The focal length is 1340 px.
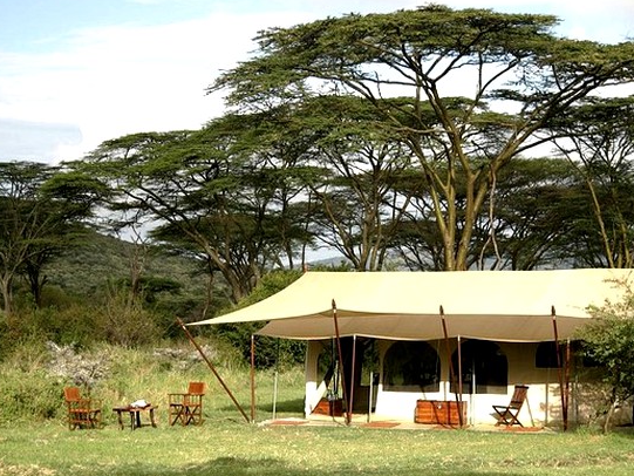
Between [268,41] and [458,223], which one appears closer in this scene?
[268,41]

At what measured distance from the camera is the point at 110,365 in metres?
27.7

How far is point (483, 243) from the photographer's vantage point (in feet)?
141

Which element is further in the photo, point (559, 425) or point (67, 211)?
point (67, 211)

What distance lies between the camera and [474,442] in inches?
670

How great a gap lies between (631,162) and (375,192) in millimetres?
7644

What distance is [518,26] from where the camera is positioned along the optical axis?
29.0m

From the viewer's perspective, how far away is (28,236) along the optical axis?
147ft

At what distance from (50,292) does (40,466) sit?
128ft

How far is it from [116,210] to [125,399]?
63.5 ft

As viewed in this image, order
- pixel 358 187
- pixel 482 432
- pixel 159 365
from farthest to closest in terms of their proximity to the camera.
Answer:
pixel 358 187
pixel 159 365
pixel 482 432

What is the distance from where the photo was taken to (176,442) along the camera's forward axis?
669 inches

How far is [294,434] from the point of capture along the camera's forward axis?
18254mm

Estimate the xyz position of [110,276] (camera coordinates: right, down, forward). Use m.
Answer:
(-9.24, 1.71, 60.35)

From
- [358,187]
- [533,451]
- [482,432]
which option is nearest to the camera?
[533,451]

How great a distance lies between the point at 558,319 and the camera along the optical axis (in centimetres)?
1936

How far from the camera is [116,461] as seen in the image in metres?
14.9

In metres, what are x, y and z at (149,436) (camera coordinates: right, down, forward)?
(-2.21, 2.62, 17.71)

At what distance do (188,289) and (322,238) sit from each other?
16.2 meters

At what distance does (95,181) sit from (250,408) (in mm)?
17699

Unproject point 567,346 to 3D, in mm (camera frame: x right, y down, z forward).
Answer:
(3444, 1489, 18282)

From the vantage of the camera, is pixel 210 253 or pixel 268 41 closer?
pixel 268 41

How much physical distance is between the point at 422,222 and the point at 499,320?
24.9 m
